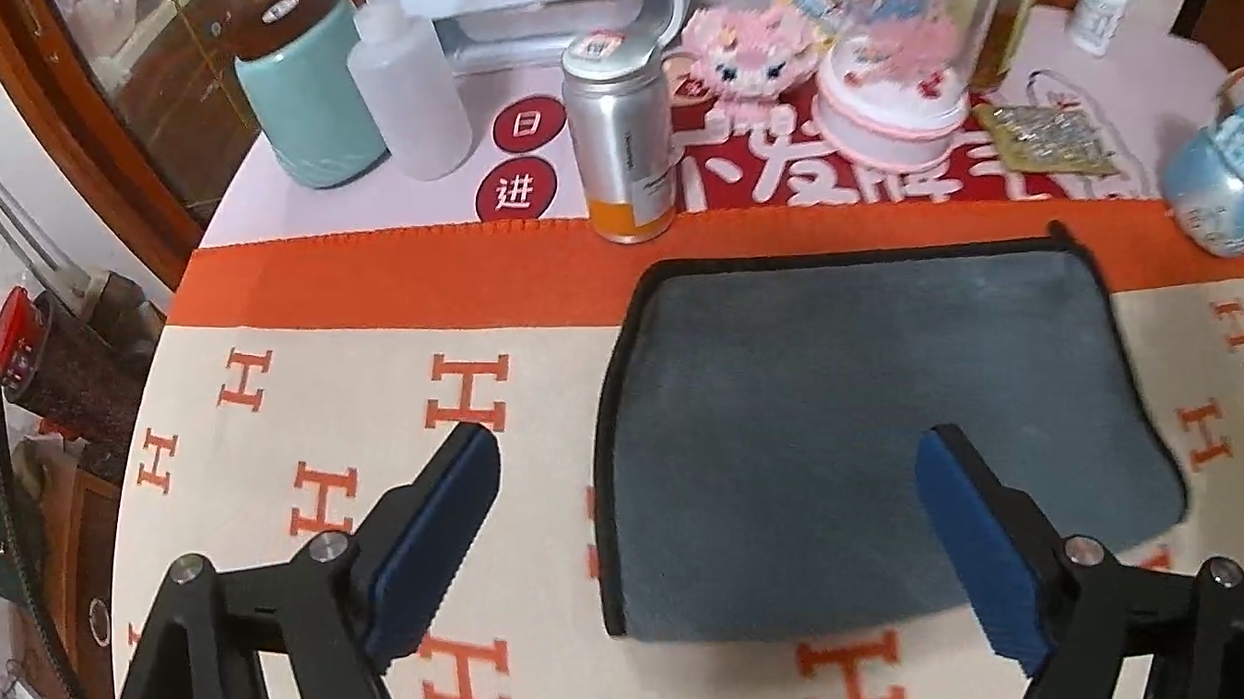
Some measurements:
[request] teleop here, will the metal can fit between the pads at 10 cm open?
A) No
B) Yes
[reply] B)
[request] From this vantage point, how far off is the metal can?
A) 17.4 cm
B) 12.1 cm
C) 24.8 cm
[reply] C)
